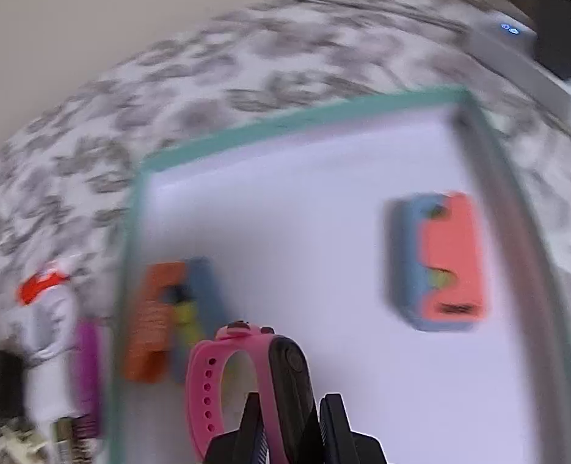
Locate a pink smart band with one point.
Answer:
[265,394]

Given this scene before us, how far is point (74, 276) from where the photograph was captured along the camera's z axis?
266mm

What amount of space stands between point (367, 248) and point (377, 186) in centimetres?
4.2

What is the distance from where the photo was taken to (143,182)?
253 millimetres

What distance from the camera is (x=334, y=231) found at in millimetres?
212

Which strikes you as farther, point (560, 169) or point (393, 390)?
point (560, 169)

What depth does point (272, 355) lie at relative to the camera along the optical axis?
0.349 feet

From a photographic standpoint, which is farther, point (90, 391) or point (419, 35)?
point (419, 35)

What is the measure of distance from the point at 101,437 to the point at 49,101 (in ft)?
1.61

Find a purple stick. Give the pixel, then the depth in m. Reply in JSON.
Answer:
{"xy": [88, 364], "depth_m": 0.205}

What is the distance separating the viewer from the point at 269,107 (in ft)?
0.95

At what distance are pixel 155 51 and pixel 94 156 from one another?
0.568ft

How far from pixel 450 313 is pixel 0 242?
0.44 meters

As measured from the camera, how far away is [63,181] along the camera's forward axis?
1.109 feet

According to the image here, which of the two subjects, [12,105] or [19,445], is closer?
[19,445]

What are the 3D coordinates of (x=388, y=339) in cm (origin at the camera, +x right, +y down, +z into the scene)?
(5.0, 5.1, 17.3)

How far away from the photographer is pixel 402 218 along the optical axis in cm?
20.4

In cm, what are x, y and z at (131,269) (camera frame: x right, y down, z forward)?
(-9.6, 2.1, 22.1)

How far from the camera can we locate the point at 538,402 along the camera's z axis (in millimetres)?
135
